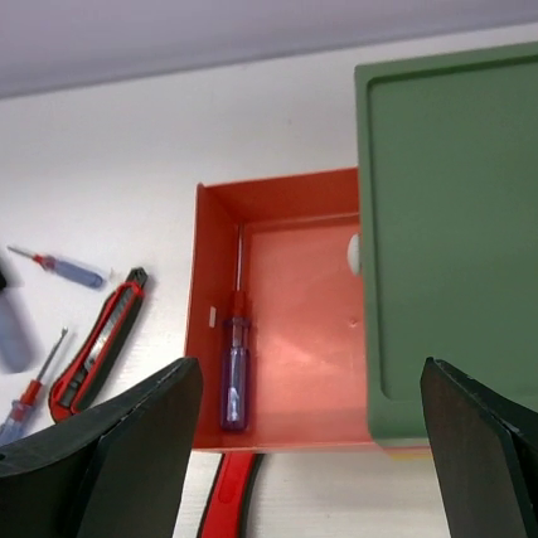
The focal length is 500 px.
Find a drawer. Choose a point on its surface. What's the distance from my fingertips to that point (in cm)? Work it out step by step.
Where the fingertips would meet: pixel (308, 370), depth ≈ 14.9 cm
Drawer: pixel (301, 316), depth ≈ 36.6 cm
Ahead = object depth - fingertip depth = 36.6 - 14.9 = 21.7 cm
Right of the fingertips ≈ -0.5 cm
Down from the fingertips ≈ -0.9 cm
Total distance = √(ahead² + right² + down²) = √(21.7² + (-0.5)² + (-0.9)²) = 21.7 cm
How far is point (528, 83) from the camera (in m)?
0.23
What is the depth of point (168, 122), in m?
0.55
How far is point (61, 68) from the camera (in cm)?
60.2
